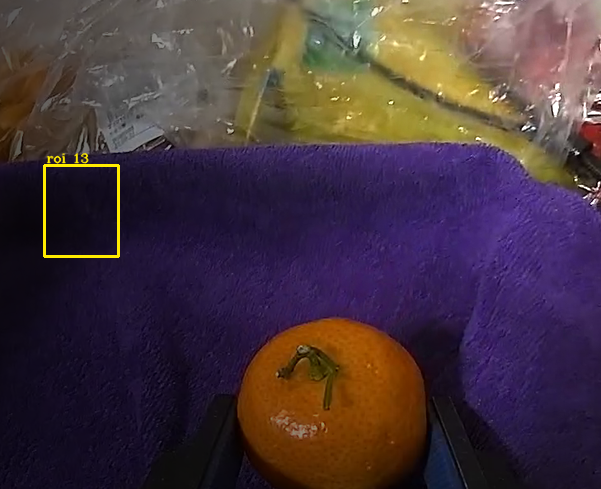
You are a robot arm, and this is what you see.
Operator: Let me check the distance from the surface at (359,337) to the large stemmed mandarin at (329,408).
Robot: 18 mm
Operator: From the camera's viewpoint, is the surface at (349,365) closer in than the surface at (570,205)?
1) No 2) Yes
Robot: 2
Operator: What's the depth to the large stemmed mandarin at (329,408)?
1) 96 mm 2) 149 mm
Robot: 1
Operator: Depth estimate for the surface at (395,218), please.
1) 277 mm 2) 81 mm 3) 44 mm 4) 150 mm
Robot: 4
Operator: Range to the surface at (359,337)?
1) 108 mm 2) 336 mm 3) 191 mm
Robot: 1
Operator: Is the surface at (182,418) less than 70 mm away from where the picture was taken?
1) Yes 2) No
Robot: 2
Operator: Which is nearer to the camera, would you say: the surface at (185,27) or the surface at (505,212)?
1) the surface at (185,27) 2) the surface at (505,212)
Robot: 2
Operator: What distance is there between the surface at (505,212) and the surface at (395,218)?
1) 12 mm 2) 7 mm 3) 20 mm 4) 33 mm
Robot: 4
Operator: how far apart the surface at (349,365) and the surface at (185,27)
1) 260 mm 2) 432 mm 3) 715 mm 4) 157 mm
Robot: 4
